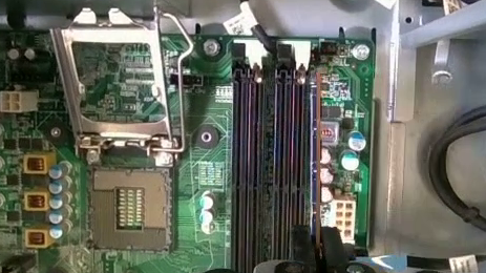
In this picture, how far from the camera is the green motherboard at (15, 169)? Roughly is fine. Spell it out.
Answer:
Twenty centimetres.
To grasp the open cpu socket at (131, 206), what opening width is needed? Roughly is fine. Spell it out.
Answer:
Four centimetres.
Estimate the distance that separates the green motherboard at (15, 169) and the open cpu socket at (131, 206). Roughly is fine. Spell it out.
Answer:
Six centimetres.
